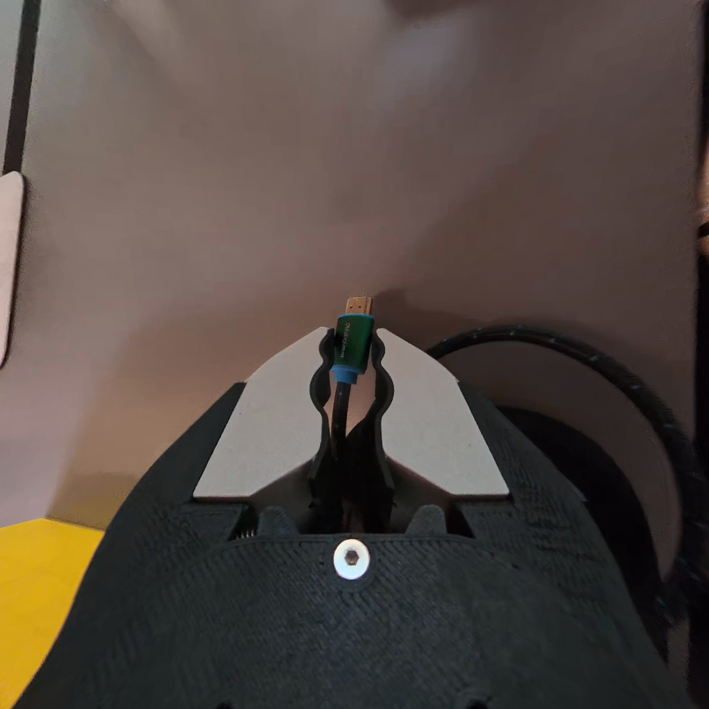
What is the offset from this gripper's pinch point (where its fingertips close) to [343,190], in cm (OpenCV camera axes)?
(-0.6, -8.6, 3.0)

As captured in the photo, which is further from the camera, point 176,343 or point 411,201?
point 176,343

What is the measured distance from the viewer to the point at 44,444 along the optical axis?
28.1 cm

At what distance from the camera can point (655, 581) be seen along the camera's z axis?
97 millimetres

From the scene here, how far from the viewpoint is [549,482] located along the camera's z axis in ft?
0.214

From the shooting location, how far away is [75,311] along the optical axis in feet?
0.906

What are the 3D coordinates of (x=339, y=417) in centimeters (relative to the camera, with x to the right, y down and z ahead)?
(-0.7, 2.8, 13.2)

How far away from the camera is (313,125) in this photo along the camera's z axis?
0.608ft

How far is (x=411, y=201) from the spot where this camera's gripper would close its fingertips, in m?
0.079

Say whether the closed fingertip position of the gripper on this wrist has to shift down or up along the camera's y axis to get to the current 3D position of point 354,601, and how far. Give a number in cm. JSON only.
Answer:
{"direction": "down", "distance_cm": 4.7}

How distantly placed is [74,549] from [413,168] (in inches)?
12.80

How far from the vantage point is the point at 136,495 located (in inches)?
2.48

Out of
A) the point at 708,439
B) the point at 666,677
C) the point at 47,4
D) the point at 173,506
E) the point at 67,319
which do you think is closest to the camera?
the point at 666,677

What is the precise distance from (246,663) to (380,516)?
101 millimetres

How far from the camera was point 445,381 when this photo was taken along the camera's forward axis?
9.4cm

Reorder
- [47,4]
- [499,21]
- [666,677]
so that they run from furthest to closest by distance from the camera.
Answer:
[47,4]
[499,21]
[666,677]

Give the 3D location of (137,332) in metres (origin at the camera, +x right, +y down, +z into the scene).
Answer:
(-0.174, -0.017, 0.239)

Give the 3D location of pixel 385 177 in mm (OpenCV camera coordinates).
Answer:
(17, -97, 164)

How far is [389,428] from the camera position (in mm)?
78

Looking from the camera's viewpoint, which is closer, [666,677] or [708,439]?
[666,677]

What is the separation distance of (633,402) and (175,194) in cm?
30.9

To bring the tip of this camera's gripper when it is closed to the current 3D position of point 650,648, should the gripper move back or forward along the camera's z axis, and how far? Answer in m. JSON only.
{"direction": "back", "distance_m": 0.101}

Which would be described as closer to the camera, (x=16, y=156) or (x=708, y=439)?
(x=708, y=439)

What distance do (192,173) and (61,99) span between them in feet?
0.798

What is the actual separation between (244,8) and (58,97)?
257 millimetres

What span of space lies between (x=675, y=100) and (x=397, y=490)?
0.596 ft

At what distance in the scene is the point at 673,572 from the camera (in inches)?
4.22
